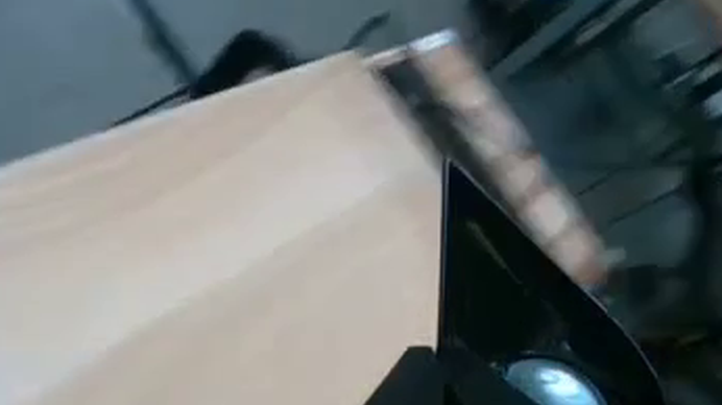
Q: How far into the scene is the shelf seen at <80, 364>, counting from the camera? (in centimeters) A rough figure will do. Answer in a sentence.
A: Seen from the camera, the shelf seen at <80, 364> lies at a depth of 27 cm.
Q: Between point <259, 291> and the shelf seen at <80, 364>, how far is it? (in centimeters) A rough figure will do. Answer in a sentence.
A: As the crow flies, the shelf seen at <80, 364> to point <259, 291> is 9 cm.
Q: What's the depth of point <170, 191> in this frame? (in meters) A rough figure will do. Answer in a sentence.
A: The camera is separated from point <170, 191> by 0.33 m.
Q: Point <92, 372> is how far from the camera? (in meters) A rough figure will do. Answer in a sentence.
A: Point <92, 372> lies at roughly 0.27 m from the camera.
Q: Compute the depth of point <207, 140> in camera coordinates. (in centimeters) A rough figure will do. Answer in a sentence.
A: Point <207, 140> appears at a camera distance of 35 cm.
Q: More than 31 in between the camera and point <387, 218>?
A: no
